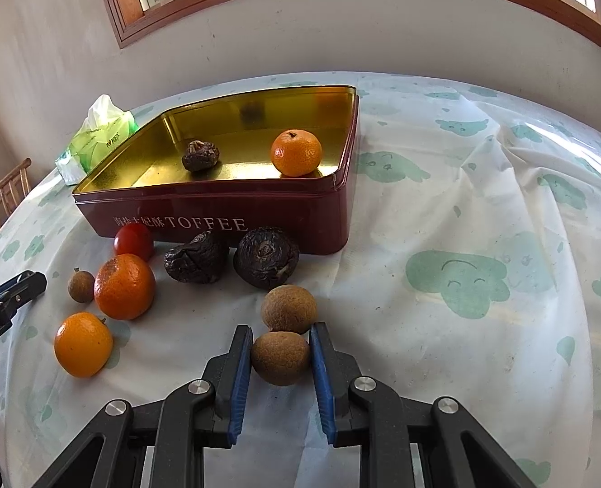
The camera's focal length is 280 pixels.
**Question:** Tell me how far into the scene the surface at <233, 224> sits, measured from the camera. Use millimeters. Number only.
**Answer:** 159

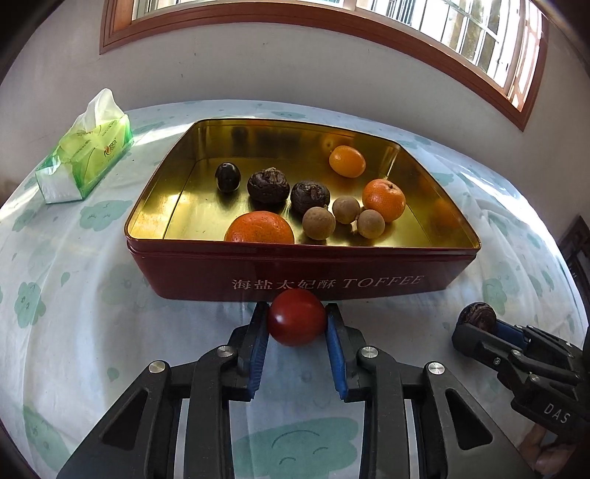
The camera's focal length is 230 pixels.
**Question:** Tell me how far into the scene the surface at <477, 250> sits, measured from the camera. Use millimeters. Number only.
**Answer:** 125

